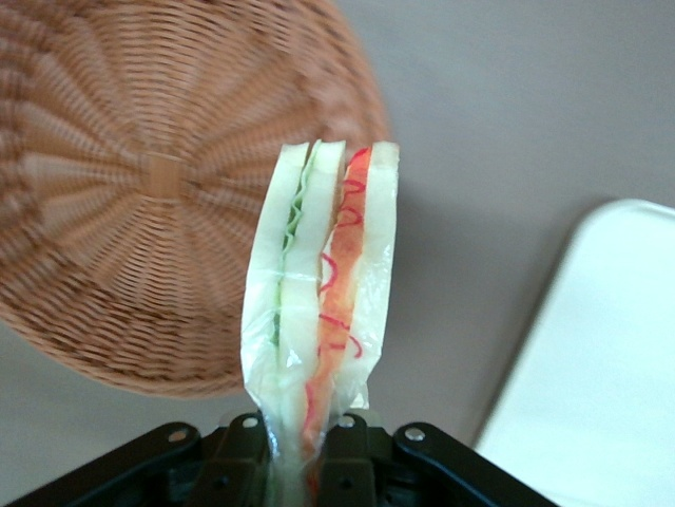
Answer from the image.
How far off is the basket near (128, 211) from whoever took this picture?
285 millimeters

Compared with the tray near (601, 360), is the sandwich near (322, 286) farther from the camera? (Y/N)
N

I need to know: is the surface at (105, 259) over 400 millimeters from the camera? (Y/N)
N

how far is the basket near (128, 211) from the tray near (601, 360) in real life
365 millimeters

